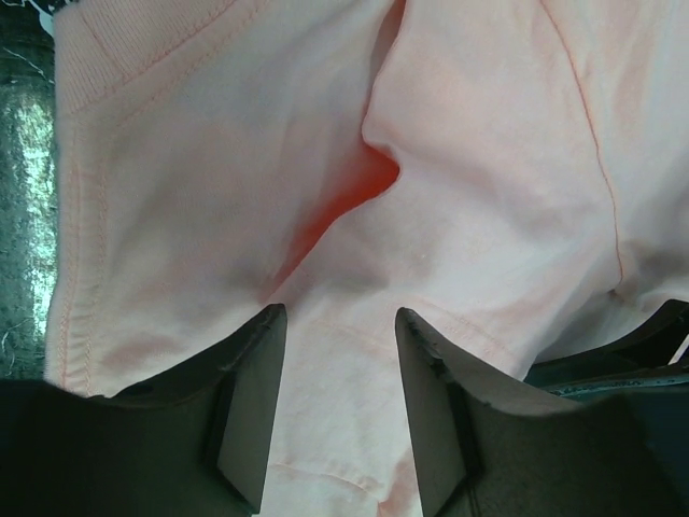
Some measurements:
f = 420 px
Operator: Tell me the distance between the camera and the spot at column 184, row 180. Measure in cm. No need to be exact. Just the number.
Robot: 13
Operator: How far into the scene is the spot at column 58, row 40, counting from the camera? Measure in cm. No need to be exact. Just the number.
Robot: 11
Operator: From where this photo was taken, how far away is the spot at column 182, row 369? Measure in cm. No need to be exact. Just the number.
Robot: 9
